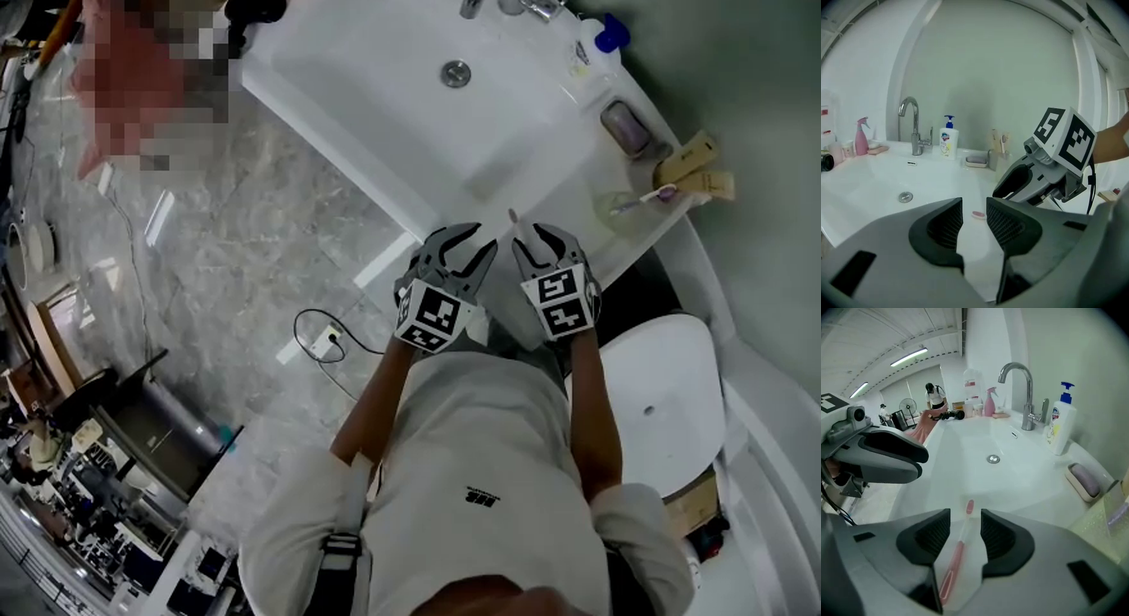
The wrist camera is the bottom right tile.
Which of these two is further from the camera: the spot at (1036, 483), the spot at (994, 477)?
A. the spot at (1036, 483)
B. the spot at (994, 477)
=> B.
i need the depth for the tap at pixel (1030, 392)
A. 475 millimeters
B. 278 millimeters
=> B.
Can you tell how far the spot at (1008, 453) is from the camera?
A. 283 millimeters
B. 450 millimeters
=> B.
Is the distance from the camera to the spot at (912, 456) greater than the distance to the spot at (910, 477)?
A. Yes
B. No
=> A.
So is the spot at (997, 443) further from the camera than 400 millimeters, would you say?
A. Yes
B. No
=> A.
